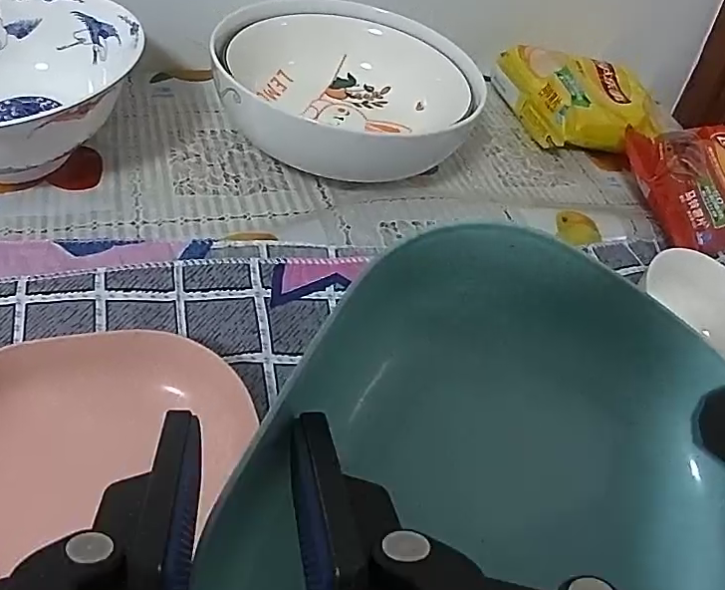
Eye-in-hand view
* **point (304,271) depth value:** 345 millimetres
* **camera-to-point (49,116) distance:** 284 millimetres
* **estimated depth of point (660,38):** 625 millimetres
